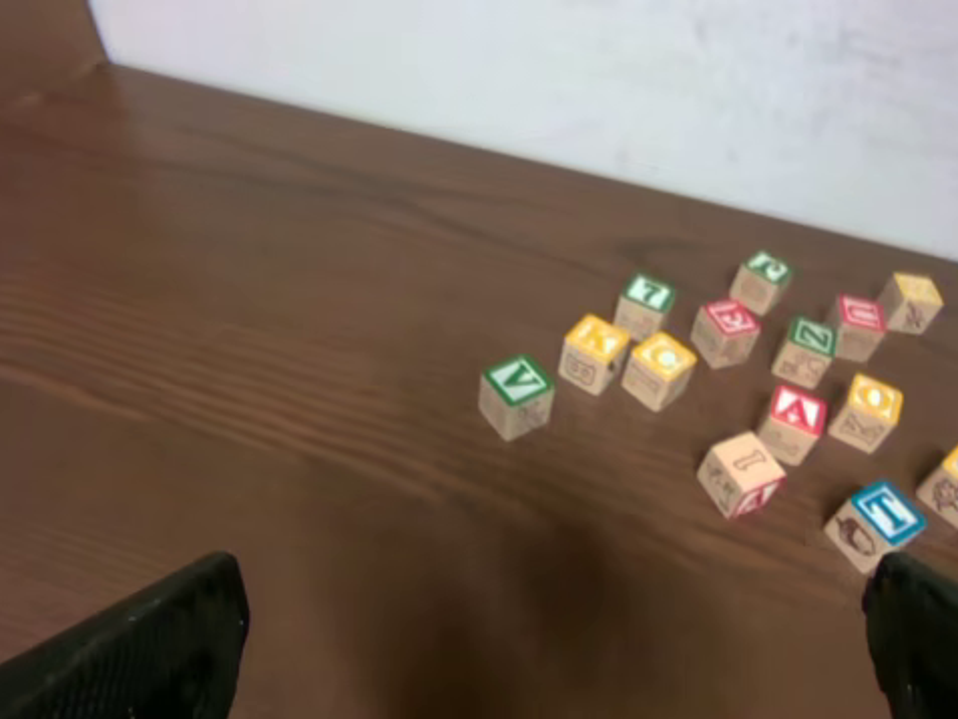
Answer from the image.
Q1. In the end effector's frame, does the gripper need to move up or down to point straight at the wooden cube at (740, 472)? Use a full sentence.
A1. In the gripper frame, the vertical direction toward the wooden cube at (740, 472) is down.

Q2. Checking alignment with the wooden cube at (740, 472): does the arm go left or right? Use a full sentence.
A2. To reach the wooden cube at (740, 472), the hand has to go right.

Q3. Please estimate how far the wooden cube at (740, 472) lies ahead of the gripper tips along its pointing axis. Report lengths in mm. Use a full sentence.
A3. The fingertips would draw level with the wooden cube at (740, 472) after a forward move of 204 millimetres.

